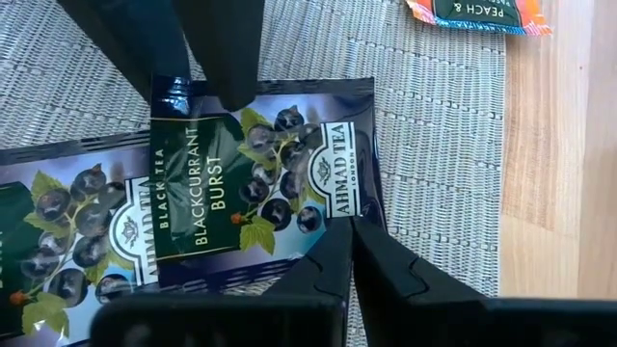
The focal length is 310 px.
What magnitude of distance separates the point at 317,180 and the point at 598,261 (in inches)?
4.12

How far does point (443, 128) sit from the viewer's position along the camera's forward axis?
0.108m

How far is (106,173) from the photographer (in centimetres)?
8.5

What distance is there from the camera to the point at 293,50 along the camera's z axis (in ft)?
0.345

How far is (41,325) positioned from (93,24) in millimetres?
73

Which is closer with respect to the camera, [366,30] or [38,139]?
[38,139]

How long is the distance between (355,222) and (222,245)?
0.038m

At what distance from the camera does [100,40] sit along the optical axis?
0.074 m

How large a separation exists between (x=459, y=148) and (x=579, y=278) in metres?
0.060

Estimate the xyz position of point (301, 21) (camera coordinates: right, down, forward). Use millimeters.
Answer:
(-3, -54, 108)

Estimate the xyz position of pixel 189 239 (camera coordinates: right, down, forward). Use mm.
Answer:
(-32, 17, 83)

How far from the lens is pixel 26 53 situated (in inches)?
3.60

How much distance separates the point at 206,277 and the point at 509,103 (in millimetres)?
119

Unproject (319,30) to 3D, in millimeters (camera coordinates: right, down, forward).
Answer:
(3, -51, 108)

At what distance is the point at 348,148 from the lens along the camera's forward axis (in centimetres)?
9.4

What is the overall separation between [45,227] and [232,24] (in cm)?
7.1

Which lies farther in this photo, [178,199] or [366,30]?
[366,30]

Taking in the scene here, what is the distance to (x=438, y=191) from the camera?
0.338ft

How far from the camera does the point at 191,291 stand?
8.1 centimetres

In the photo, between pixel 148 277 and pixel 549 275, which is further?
pixel 549 275

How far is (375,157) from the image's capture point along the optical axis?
0.095 m
